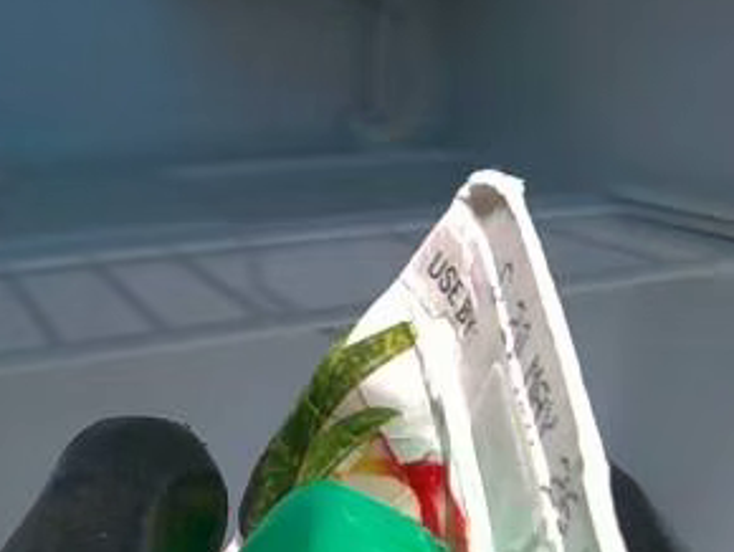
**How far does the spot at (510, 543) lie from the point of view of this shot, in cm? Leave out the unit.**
8

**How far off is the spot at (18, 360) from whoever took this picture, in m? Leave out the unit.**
0.27

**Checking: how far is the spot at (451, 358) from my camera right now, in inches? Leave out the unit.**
4

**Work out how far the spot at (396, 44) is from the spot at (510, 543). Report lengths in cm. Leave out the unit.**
49

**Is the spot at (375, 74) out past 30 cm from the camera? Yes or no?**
Yes.

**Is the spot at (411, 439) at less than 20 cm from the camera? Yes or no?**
Yes.

